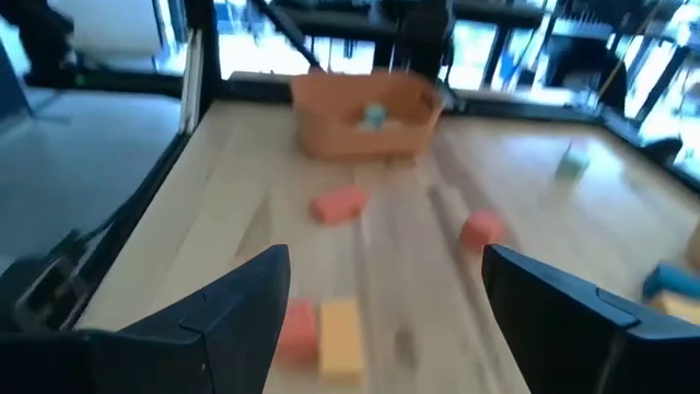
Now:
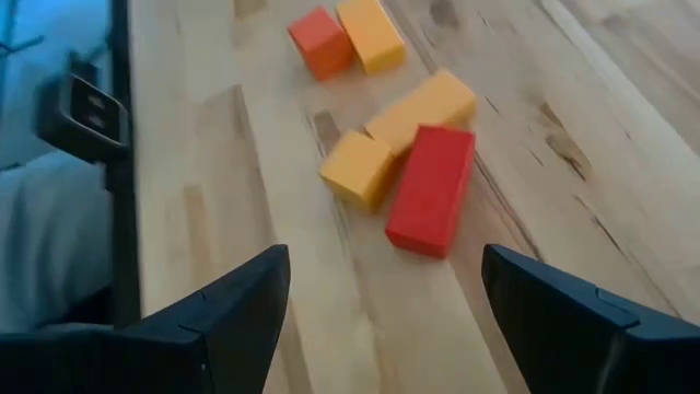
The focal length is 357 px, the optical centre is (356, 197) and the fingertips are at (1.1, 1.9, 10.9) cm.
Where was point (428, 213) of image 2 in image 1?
out of view
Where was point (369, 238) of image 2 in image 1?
out of view
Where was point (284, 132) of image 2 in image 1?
out of view
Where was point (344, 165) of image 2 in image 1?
out of view
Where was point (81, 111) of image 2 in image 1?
[40, 301]
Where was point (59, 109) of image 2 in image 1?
[18, 301]
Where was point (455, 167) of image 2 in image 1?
out of view
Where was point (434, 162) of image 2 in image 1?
out of view
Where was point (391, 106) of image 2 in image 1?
out of view
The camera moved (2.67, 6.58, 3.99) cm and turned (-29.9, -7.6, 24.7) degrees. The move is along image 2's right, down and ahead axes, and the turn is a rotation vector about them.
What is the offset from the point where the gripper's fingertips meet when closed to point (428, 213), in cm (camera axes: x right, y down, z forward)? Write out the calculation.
Same point in image 1: out of view, so can't triangulate
Estimated depth ≈ 16.5 cm
Right of the camera = (x − centre x) × depth ÷ focal length = (428 − 356) × 16.5 ÷ 357 = 3.3 cm
Down from the camera = (y − centre y) × depth ÷ focal length = (213 − 197) × 16.5 ÷ 357 = 0.7 cm
Offset = (right, down, depth) − fingertips = (3.3, 0.7, 16.5) − (1.1, 1.9, 10.9) = (2.2, -1.2, 5.6) cm
Would the fingertips close on that exact spot? no
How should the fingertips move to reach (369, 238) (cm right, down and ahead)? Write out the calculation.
Same point in image 1: out of view, so can't triangulate
Estimated depth ≈ 20.0 cm
Right of the camera = (x − centre x) × depth ÷ focal length = (369 − 356) × 20.0 ÷ 357 = 0.7 cm
Down from the camera = (y − centre y) × depth ÷ focal length = (238 − 197) × 20.0 ÷ 357 = 2.3 cm
Offset = (right, down, depth) − fingertips = (0.7, 2.3, 20.0) − (1.1, 1.9, 10.9) = (-0.4, 0.4, 9.1) cm
Would the fingertips close on that exact spot? no
